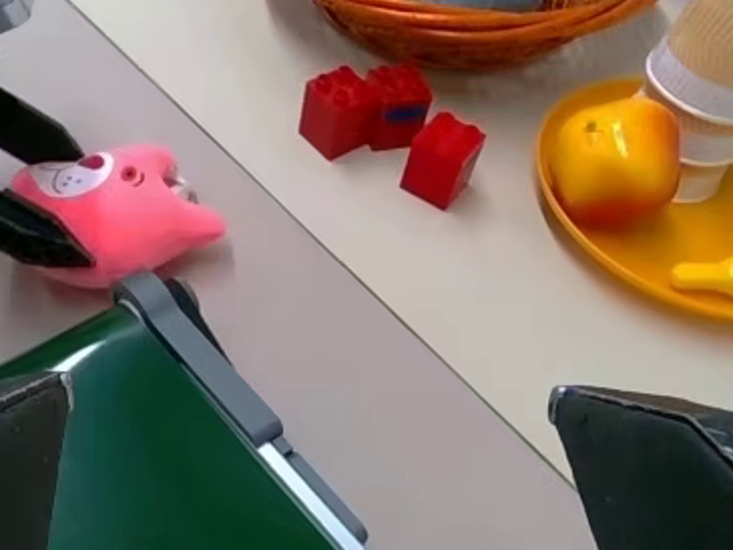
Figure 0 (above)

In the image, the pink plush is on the left.
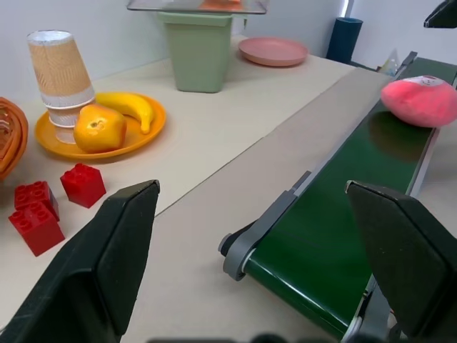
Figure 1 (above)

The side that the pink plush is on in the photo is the right.
